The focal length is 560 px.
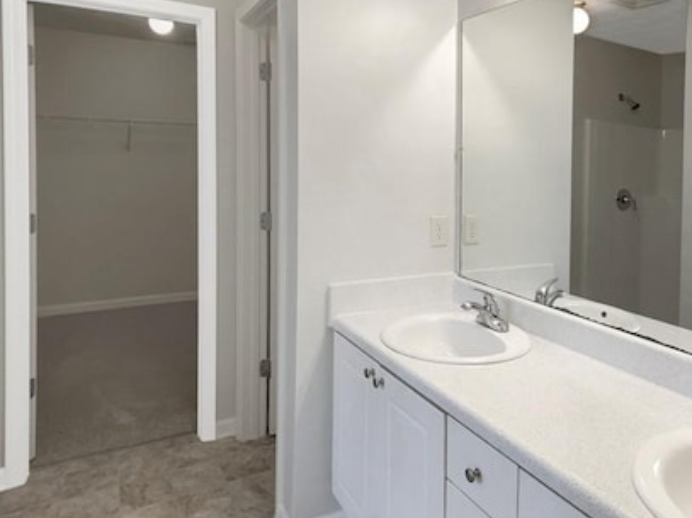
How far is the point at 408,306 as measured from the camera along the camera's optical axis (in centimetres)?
218

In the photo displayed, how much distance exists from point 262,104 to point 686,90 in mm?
1984

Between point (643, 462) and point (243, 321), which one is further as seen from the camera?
point (243, 321)

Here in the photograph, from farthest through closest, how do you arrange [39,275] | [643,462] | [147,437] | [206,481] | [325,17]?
[39,275]
[147,437]
[206,481]
[325,17]
[643,462]

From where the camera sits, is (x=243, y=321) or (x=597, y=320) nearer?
(x=597, y=320)

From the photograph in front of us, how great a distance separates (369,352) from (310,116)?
84 cm

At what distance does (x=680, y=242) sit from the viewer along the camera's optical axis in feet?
4.54

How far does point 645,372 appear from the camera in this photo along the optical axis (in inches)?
54.9

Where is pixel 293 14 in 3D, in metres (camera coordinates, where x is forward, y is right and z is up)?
(1.97, -0.17, 0.83)

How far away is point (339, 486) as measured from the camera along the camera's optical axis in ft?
6.60

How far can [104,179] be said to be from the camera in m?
5.75

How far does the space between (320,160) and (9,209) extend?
142 cm

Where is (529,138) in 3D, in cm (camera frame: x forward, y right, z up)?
(194, 66, 43)

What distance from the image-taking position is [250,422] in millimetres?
2962

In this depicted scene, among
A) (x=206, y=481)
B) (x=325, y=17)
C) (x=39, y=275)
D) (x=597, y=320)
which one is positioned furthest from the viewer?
(x=39, y=275)

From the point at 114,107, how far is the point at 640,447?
5671 mm

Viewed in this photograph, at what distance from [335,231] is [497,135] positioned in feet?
2.32

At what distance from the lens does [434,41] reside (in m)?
2.16

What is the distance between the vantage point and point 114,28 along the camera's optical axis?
5.22 m

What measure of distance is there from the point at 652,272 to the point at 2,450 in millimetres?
2702

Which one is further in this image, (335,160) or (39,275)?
(39,275)

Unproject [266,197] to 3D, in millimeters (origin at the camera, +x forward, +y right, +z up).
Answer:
(2871, -388, 303)

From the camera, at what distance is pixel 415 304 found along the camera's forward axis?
2.19 metres
